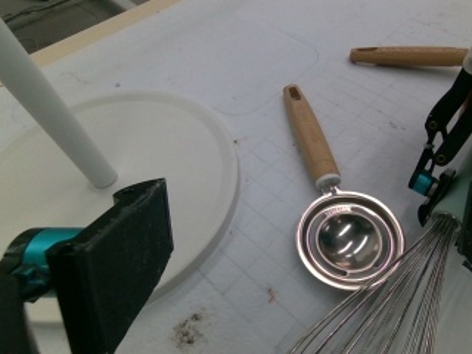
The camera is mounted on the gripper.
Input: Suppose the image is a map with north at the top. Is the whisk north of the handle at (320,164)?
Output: no
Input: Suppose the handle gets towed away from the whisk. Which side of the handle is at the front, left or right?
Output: left
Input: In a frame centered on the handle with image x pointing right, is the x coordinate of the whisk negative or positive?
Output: positive
